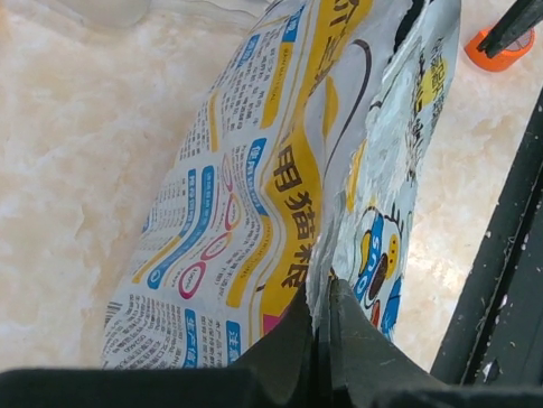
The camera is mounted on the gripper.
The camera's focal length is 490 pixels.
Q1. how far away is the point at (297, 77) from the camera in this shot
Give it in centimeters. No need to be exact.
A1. ~19 cm

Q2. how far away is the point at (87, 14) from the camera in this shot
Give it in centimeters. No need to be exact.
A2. ~43 cm

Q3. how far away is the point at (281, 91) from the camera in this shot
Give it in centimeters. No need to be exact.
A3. ~20 cm

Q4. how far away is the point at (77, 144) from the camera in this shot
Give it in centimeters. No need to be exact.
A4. ~40 cm

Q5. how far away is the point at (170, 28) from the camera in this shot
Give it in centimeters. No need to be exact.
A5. ~44 cm

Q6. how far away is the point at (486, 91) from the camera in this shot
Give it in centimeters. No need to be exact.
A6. ~47 cm

